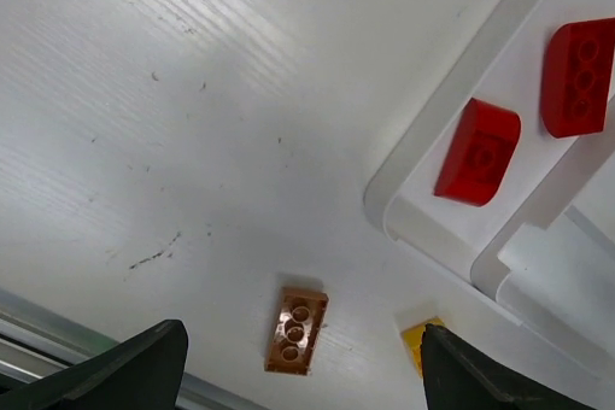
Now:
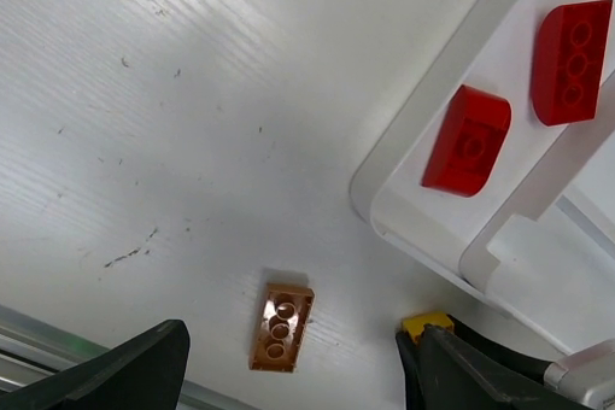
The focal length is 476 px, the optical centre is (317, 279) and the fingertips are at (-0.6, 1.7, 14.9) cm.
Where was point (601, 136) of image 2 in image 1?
[609, 148]
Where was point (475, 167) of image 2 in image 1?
[486, 177]
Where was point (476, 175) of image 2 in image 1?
[487, 185]
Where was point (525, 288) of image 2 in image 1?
[534, 296]
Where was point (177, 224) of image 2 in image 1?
[199, 229]
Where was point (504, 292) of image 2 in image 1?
[514, 299]
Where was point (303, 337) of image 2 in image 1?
[317, 341]
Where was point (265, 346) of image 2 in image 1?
[281, 349]
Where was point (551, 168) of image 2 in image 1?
[560, 179]
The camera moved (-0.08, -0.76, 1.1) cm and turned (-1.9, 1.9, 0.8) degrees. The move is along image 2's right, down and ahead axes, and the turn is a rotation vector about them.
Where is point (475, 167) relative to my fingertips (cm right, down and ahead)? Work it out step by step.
In image 1: (486, 177)
Lens distortion: small
With the camera's turn undone = (486, 177) rotated by (1.9, -1.9, -0.8) degrees = (468, 159)
Parallax in y = 159 − 167 = -8 px, too small to triangulate
Estimated depth ≈ 28.3 cm
Right of the camera = (x − centre x) × depth ÷ focal length = (475 − 317) × 28.3 ÷ 476 = 9.4 cm
Down from the camera = (y − centre y) × depth ÷ focal length = (167 − 279) × 28.3 ÷ 476 = -6.7 cm
Offset = (right, down, depth) − fingertips = (9.4, -6.7, 28.3) − (-0.6, 1.7, 14.9) = (10.0, -8.4, 13.4) cm
Between the fingers? no
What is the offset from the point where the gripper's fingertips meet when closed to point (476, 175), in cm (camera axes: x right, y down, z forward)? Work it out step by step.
In image 1: (487, 185)
Lens distortion: small
With the camera's turn undone = (487, 185) rotated by (1.9, -1.9, -0.8) degrees = (469, 167)
Parallax in y = 167 − 175 = -8 px, too small to triangulate
Estimated depth ≈ 28.6 cm
Right of the camera ≈ 9.7 cm
Down from the camera ≈ -6.3 cm
Offset = (right, down, depth) − fingertips = (9.7, -6.3, 28.6) − (-0.6, 1.7, 14.9) = (10.3, -8.0, 13.7) cm
Between the fingers? no
